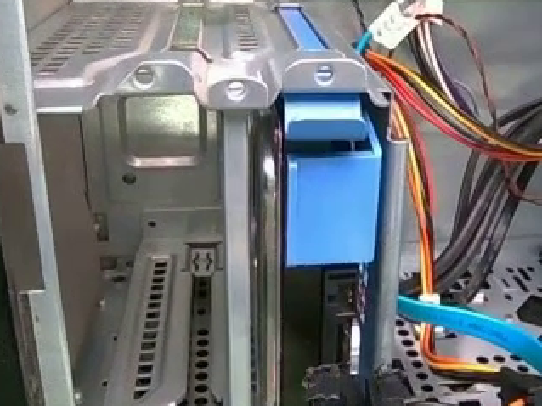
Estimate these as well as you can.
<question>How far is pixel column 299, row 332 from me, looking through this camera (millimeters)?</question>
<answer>173 millimeters</answer>
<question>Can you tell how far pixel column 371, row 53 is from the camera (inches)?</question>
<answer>10.8 inches</answer>
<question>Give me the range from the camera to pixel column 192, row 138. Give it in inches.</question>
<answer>12.3 inches</answer>
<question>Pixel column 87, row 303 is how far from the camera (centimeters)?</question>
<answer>27.5 centimeters</answer>
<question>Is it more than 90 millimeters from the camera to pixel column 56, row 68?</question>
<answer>yep</answer>
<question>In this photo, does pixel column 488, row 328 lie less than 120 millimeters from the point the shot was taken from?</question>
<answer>nope</answer>
